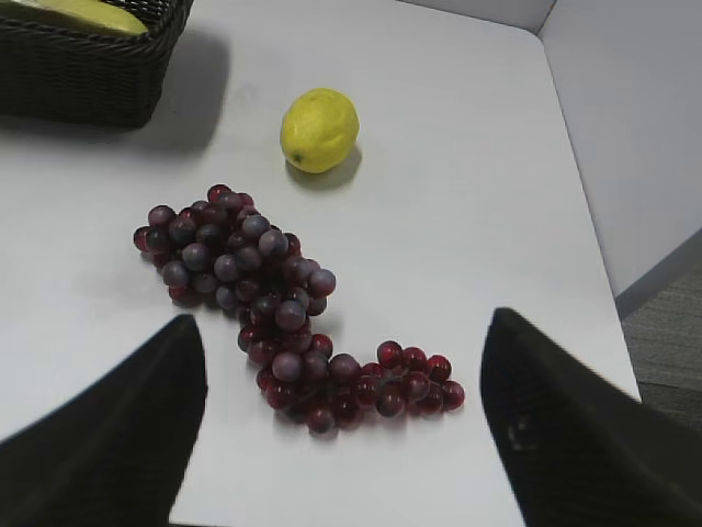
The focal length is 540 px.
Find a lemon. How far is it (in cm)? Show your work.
Position in the image: (319, 131)
Endpoints: (294, 166), (344, 95)
Apparent size = sqrt((344 - 294)^2 + (166 - 95)^2) = 87 px
Real size ≈ 6.7 cm
Depth = focal length * real size / apparent size = 540 * 6.7 / 87 = 41.6 cm
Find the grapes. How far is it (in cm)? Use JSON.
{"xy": [275, 298], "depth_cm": 31.6}
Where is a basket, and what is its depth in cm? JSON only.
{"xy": [89, 77], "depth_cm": 38.0}
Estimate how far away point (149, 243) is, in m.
0.338
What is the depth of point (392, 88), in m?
0.523
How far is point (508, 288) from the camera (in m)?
0.392
